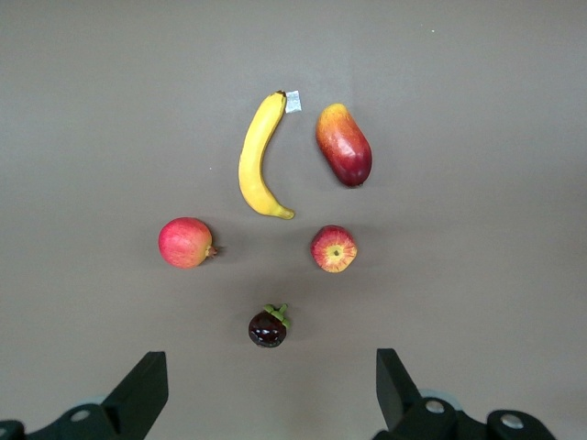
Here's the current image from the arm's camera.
1. Relative to the gripper in the camera image, which side does the oblong red-yellow fruit @ column 343, row 144 occupy, left or right?
Right.
2. Suppose the gripper grabbed at its current spot and missed the oblong red-yellow fruit @ column 343, row 144; from the camera's view, was the oblong red-yellow fruit @ column 343, row 144 to the left or right of the miss?
Right.
